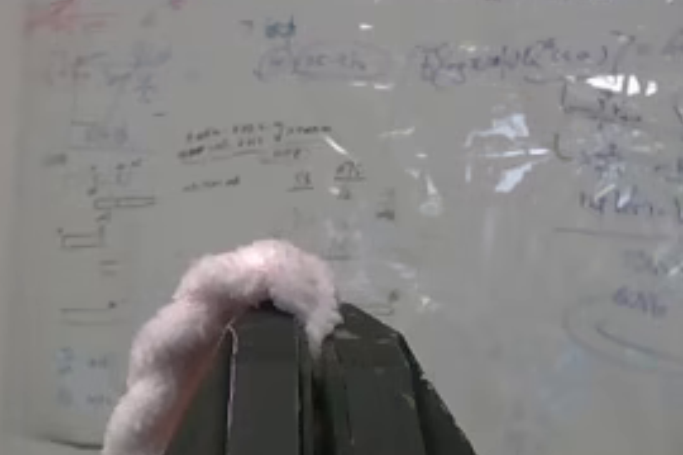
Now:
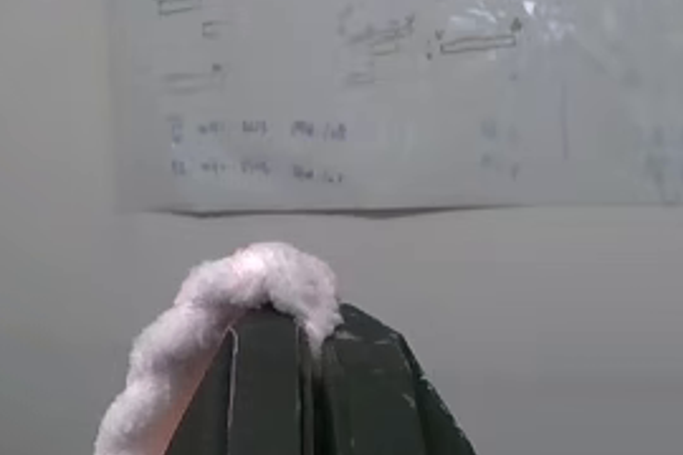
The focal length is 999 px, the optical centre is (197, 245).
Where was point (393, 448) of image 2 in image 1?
on the gripper
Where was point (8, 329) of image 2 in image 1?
out of view
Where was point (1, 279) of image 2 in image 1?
out of view
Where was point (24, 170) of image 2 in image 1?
out of view
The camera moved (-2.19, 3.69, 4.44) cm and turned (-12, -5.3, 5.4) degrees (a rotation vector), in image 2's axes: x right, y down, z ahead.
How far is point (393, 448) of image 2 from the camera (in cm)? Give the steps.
In image 1: it moves with the camera, so can't triangulate
Depth: about 9.5 cm
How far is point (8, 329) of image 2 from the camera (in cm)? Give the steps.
In image 1: out of view, so can't triangulate
Depth: about 160.8 cm
